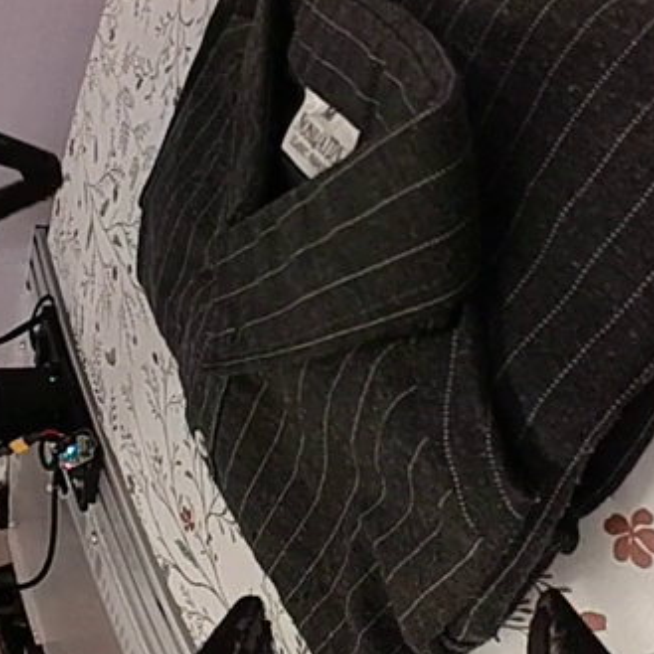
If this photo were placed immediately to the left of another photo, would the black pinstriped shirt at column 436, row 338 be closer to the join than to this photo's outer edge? Yes.
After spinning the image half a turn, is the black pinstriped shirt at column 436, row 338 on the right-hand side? No.
